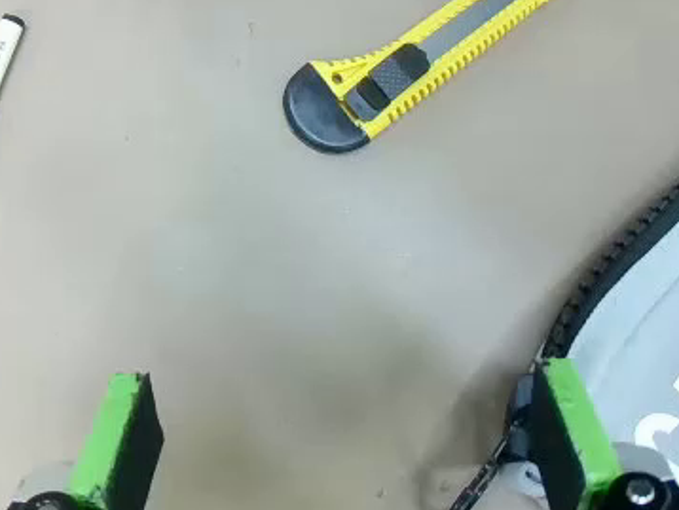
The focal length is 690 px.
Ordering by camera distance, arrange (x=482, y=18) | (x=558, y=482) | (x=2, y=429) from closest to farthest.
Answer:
(x=558, y=482) < (x=2, y=429) < (x=482, y=18)

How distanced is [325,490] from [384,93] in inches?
6.02

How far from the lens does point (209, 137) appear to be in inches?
9.82

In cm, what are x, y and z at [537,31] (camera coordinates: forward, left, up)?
(27.6, -8.6, 9.5)

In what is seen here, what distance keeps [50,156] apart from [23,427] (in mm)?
103

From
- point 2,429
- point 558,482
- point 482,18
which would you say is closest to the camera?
point 558,482

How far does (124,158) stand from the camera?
0.24 m

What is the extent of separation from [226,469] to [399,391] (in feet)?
0.23

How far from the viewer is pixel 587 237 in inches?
10.80

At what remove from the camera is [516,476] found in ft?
0.86

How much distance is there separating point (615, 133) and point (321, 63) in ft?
0.43

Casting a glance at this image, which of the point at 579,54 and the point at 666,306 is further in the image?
the point at 579,54

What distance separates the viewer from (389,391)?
0.843 feet

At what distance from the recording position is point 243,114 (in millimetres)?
252

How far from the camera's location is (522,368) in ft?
0.88

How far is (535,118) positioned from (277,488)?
0.590ft

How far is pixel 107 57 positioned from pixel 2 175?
6.0cm

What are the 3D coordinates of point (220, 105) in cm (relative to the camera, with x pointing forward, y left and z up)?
(25.1, 4.4, 5.6)

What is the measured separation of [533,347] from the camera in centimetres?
26.9

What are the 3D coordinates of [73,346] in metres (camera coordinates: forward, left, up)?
(0.238, 0.097, -0.035)

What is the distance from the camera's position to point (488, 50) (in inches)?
10.71

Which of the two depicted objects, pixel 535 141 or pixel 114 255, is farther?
pixel 535 141

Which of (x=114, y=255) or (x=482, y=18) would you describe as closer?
(x=114, y=255)
